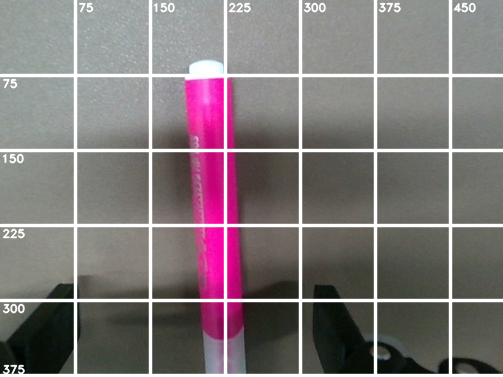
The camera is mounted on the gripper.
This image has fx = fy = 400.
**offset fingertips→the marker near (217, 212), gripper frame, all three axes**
0.009 m to the right, 0.041 m up, 0.025 m back

